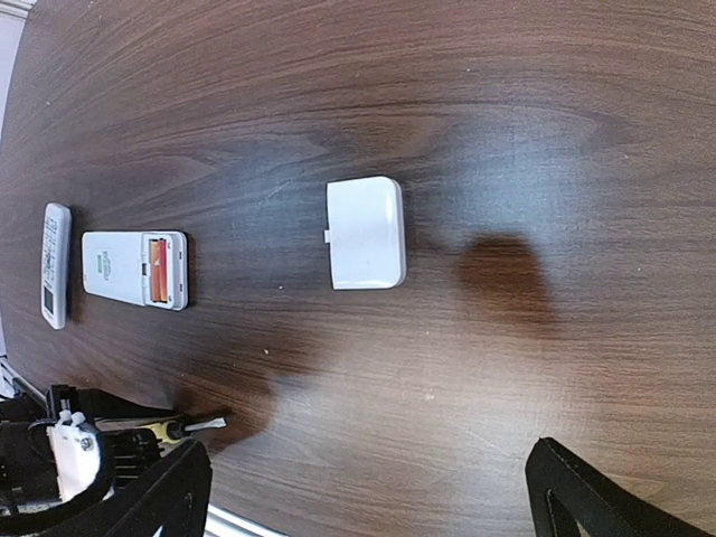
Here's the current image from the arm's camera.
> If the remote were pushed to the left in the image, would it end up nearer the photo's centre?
no
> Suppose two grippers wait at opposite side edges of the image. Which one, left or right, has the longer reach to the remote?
right
